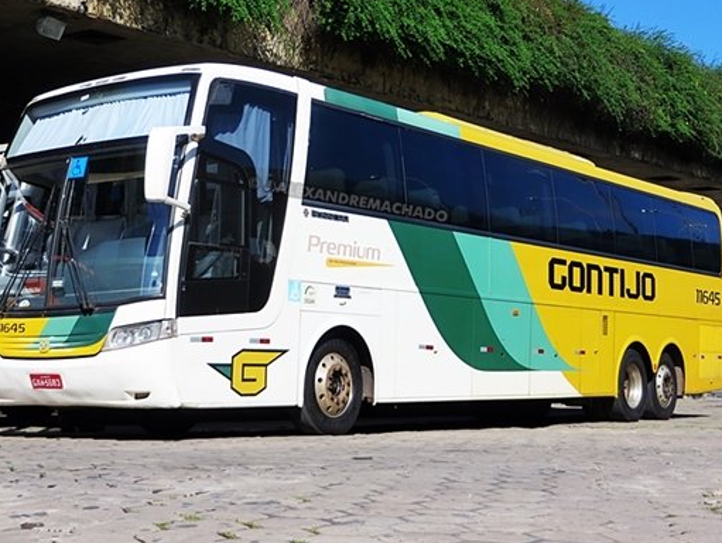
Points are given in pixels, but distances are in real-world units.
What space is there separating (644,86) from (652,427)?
9.97 meters

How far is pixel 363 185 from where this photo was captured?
11903 millimetres

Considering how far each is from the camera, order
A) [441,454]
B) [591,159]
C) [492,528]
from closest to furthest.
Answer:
[492,528], [441,454], [591,159]

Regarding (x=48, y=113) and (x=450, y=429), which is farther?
(x=450, y=429)

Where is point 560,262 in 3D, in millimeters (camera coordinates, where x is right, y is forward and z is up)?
(2696, 15352, 125)

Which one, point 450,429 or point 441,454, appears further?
point 450,429

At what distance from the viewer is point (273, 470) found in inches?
300

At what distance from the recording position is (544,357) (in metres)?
15.0

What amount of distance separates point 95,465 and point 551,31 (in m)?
14.9

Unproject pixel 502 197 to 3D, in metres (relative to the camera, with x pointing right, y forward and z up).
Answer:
(1.77, 14.17, 0.93)

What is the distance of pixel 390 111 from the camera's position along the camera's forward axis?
12.5 meters

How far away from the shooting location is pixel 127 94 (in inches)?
425

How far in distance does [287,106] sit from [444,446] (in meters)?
3.60

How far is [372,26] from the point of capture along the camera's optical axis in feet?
54.9

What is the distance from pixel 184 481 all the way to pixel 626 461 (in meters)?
3.97

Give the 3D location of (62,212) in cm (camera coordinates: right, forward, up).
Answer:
(-277, 1042, 54)

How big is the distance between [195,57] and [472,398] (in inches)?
254

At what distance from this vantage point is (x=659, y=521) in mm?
6059

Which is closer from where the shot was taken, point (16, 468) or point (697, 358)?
point (16, 468)

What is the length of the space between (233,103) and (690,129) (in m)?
16.1

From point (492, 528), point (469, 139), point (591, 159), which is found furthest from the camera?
point (591, 159)

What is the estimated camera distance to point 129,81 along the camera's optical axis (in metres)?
10.8

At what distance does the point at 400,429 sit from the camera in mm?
14385
